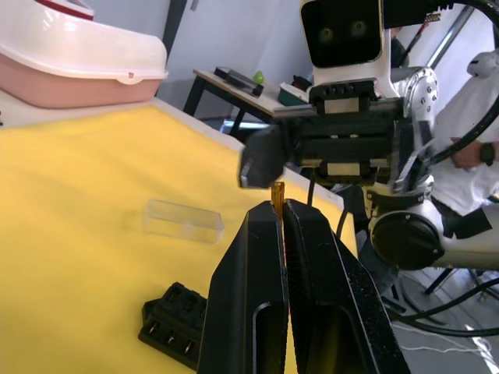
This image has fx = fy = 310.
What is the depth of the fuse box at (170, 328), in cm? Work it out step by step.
Actual size ≈ 5.2 cm
Opposite edges: (167, 354), (178, 283)
Apparent size = √((178 − 167)² + (354 − 283)²) = 72 px
Depth = focal length × actual size ÷ apparent size = 310 × 5.2 ÷ 72 = 22.4 cm
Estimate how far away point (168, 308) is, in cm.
22.9
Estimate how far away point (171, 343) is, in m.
0.223
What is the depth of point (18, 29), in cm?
46.8
